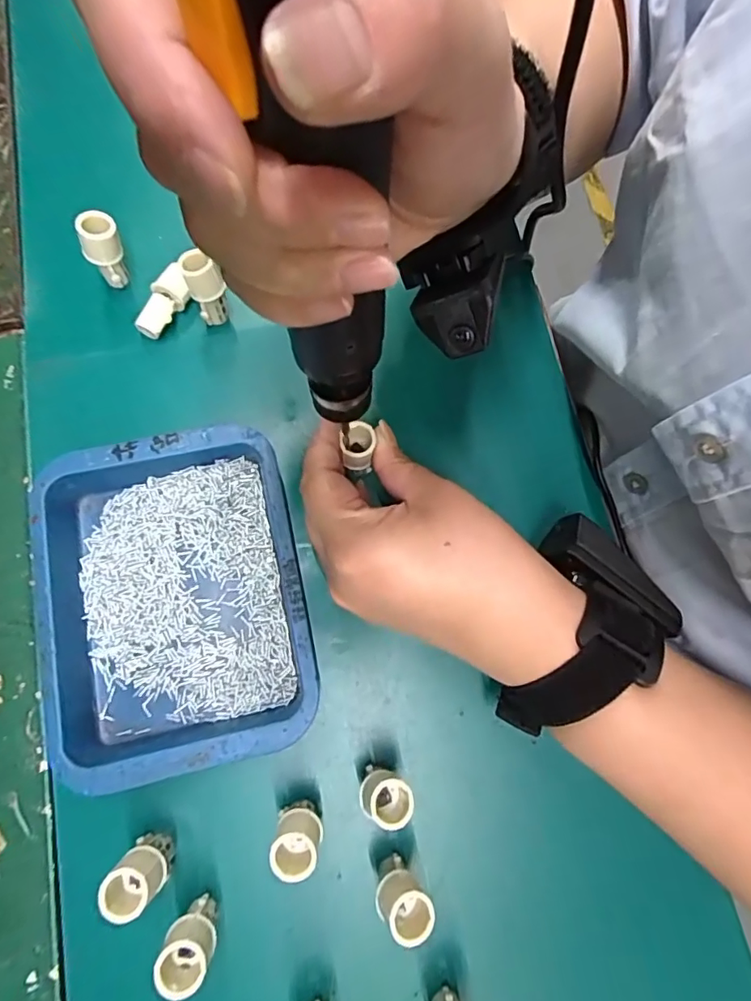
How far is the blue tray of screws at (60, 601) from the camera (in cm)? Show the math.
Opposite edges: (174, 433), (174, 777)
True size ≈ 16.8 cm
Size in the image = 777 − 433 = 344 px
Focal length ≈ 520 px
Distance from the camera = focal length × true size ÷ size in the image = 520 × 16.8 ÷ 344 = 25.4 cm
